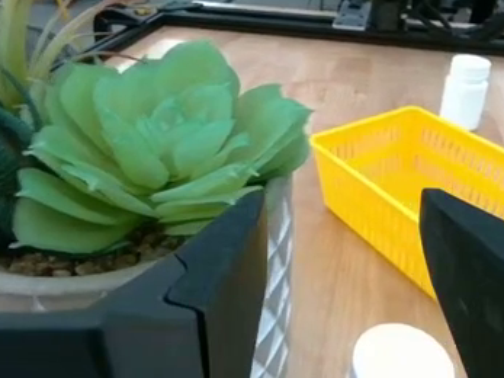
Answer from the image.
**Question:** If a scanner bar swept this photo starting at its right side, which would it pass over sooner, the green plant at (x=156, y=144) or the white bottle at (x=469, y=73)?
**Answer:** The white bottle.

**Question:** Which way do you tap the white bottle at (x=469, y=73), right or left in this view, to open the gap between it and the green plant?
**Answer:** Right.

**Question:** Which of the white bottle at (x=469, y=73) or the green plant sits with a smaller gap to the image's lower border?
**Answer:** The green plant.

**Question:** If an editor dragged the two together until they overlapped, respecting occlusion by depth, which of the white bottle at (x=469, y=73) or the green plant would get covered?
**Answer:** The white bottle.

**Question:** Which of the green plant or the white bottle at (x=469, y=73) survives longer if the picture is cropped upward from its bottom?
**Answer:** The white bottle.

